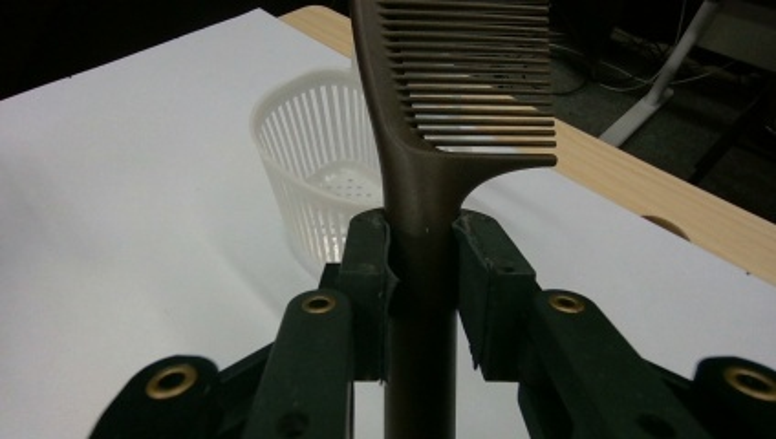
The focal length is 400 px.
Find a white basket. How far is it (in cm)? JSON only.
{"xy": [312, 127], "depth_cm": 29.5}
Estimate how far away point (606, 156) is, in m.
0.386
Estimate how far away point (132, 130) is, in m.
0.378
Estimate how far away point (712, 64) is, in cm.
144.9
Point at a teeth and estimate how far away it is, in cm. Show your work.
Pixel: (467, 48)
Edge pixels: (393, 75), (547, 72)
Size in the image = √((547 - 393)² + (75 - 72)²) = 154 px
Actual size ≈ 3.4 cm
Distance from the camera = focal length × actual size / size in the image = 400 × 3.4 / 154 = 8.8 cm
